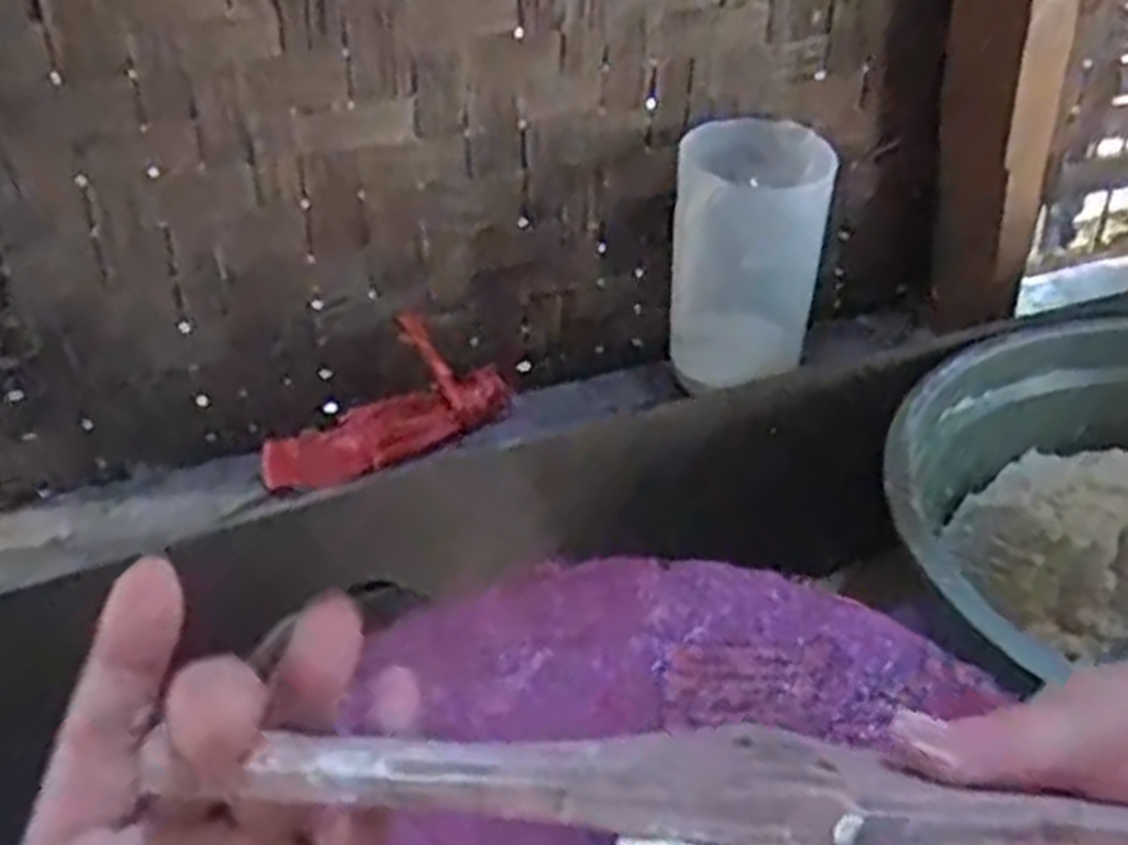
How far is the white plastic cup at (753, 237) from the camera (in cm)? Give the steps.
Endpoints: (754, 116), (736, 385)
Actual size ≈ 19.4 cm
Size in pixels = √((754 − 736)² + (385 − 116)²) = 270 px
Focal length ≈ 1180 px
Distance from the camera = focal length × actual size ÷ size in pixels = 1180 × 19.4 ÷ 270 = 84.8 cm
